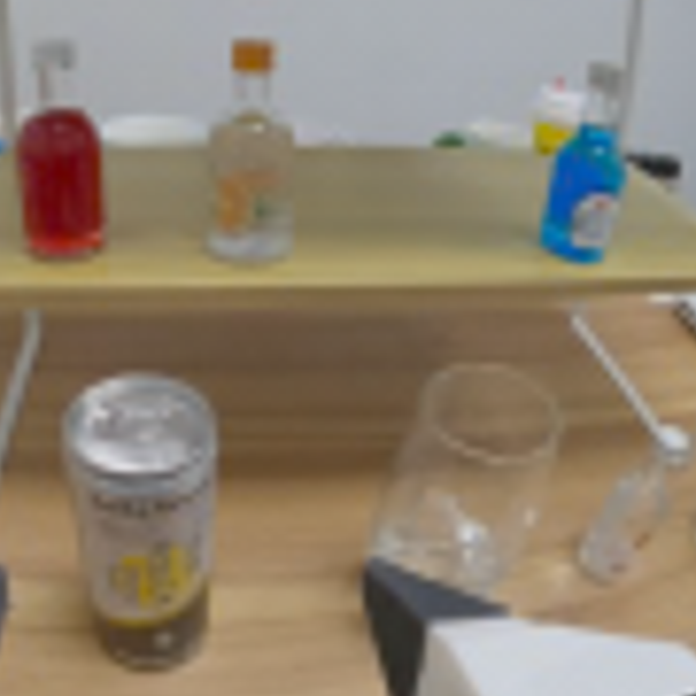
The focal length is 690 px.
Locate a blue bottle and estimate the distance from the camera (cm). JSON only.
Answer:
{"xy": [583, 189], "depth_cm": 31.9}

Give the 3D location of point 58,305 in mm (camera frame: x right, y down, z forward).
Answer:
(-125, -17, 274)

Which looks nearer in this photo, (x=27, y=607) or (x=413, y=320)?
(x=27, y=607)

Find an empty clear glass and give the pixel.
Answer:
(467, 483)

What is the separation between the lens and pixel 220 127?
0.897 ft

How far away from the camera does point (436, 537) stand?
0.274 metres

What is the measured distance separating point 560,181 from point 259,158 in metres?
0.156

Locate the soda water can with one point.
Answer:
(143, 514)

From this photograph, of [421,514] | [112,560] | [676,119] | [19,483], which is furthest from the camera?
[676,119]

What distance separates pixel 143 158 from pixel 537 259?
0.254 meters

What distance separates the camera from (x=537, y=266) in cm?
33.4

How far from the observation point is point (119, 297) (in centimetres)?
27.9

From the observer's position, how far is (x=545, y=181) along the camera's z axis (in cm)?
44.4

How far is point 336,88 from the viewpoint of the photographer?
2.052m

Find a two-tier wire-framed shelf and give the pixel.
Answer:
(351, 266)

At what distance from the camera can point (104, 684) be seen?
280mm

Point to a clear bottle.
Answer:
(251,150)

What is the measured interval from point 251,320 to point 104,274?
275mm

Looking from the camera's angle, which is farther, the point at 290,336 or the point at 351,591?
the point at 290,336

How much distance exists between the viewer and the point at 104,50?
5.962 feet

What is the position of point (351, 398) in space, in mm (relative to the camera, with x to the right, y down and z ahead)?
(4, 37, 492)

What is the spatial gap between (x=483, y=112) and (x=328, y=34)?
609mm
